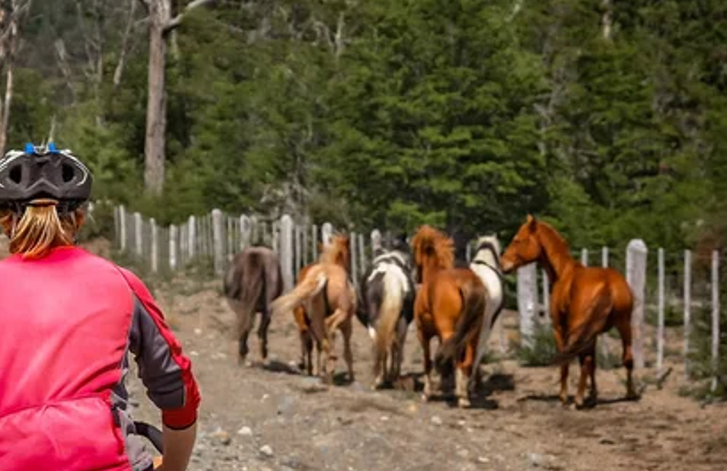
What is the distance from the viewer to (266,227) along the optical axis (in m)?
30.4

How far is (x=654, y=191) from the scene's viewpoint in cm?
3168

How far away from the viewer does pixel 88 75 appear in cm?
6700

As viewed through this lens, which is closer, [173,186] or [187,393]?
[187,393]

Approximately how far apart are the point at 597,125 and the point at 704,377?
730 inches

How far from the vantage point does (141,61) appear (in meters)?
62.1

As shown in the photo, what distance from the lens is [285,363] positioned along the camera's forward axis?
60.8ft

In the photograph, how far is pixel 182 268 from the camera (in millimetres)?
31391

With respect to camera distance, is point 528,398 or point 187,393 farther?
point 528,398

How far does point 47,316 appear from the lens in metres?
3.45

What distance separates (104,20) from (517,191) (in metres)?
50.0

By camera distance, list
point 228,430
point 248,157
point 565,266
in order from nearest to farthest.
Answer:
point 228,430 < point 565,266 < point 248,157

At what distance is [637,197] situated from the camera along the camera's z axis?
31966mm

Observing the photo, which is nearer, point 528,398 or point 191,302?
point 528,398

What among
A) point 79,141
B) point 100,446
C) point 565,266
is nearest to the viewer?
point 100,446

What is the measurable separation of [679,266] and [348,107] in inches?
311

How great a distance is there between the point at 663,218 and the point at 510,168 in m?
3.59

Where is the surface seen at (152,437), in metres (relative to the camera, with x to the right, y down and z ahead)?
(-0.59, 0.57, 4.01)

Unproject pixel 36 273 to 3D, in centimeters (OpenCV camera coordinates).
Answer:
(-81, 9, 352)

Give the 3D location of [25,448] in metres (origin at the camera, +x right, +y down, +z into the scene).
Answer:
(-0.80, 0.51, 3.39)

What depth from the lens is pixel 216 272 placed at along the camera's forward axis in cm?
2930

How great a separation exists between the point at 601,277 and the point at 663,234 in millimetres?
11060

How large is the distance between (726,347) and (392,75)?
11505 millimetres
